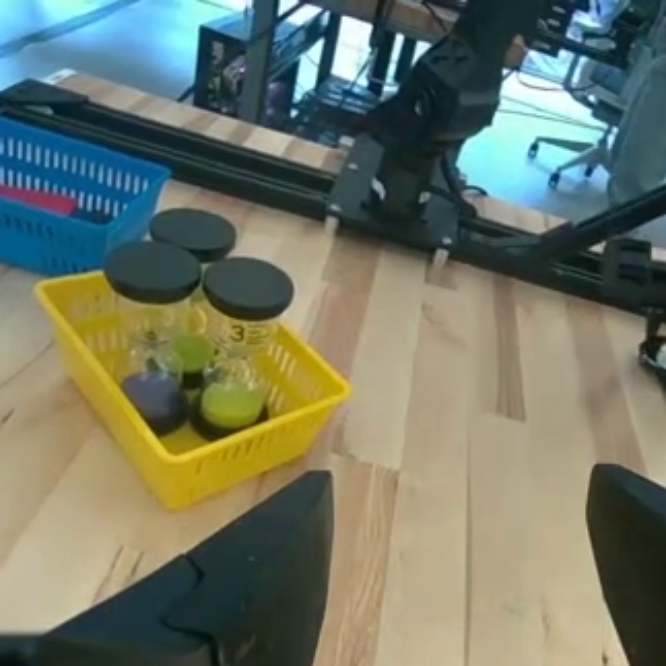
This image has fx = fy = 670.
Q1. If someone slid the black round cap near (x=246, y=285) farther out on the gripper's same side, would it move left or right as seen by the camera?
A1. left

Q2. Which side, right or left, should the arm veer to avoid clipping the yellow tray near (x=190, y=467)?
A2. right

